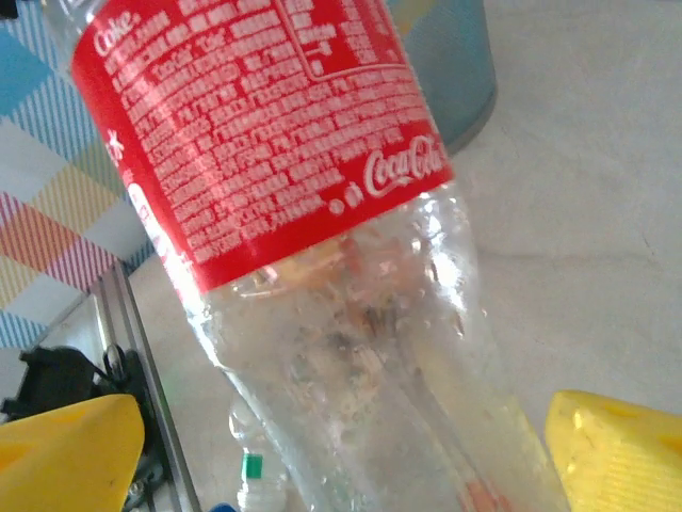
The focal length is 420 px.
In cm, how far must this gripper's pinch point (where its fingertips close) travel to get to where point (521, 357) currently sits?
28.2

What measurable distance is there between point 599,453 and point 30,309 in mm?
827

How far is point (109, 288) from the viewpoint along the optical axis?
2.255 ft

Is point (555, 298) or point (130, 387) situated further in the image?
point (130, 387)

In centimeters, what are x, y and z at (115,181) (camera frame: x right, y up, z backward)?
(-34.4, 11.8, -65.0)

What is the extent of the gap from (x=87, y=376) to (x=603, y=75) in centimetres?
61.7

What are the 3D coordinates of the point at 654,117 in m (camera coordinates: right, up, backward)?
(0.289, 0.127, -0.376)

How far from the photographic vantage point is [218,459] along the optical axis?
0.419 meters

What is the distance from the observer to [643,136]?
37.3 cm

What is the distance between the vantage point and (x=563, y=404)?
0.287 feet

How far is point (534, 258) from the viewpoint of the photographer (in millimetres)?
365

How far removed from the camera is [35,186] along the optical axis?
1.957 ft

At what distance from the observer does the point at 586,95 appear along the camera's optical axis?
0.424 metres

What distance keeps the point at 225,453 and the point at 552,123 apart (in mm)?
473

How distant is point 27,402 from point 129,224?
380 mm

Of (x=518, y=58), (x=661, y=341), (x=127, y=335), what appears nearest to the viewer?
(x=661, y=341)

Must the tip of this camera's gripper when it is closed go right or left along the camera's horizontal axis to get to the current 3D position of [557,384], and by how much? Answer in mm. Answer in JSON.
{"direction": "right", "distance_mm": 163}

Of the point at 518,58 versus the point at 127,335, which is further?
the point at 127,335

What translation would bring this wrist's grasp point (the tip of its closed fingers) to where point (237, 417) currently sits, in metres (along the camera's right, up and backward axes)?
(-0.089, -0.106, -0.275)

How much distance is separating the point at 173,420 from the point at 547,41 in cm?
62.0

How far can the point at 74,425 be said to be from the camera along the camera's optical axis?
2.95 inches

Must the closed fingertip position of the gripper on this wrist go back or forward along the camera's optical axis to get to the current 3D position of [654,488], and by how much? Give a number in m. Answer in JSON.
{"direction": "back", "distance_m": 0.029}

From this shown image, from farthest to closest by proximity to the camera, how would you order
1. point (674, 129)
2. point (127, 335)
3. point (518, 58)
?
point (127, 335) > point (518, 58) > point (674, 129)

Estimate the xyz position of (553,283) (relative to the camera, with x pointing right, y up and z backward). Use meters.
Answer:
(0.181, -0.021, -0.347)

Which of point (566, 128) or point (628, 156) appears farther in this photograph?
point (566, 128)

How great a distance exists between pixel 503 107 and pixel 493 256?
7.64 inches

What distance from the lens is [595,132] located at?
1.305ft
